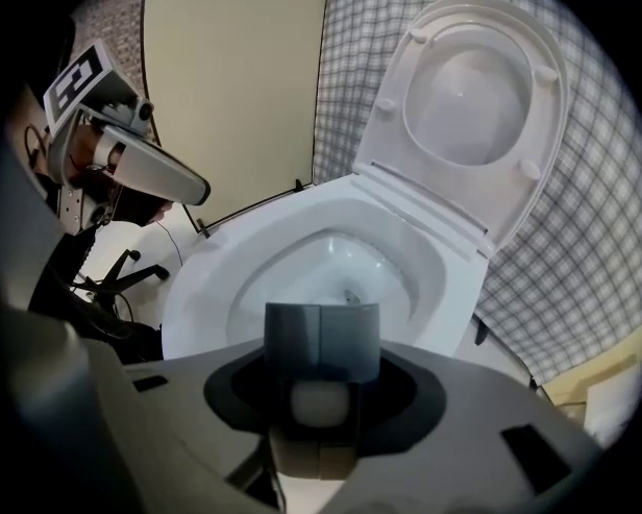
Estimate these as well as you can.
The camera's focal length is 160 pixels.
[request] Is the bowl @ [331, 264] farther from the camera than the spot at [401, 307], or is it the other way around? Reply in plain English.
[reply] Comparing how far the bowl @ [331, 264] and the spot at [401, 307] are from the camera, the farther is the bowl @ [331, 264].
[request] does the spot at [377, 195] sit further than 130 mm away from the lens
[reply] Yes.
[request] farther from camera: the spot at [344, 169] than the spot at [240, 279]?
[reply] Yes.
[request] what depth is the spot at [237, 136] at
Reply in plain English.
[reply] The distance from the camera to the spot at [237, 136] is 621 mm.
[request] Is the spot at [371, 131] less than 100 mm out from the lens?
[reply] No.
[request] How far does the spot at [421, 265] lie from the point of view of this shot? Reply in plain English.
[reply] The distance from the camera to the spot at [421, 265] comes out to 269 mm.
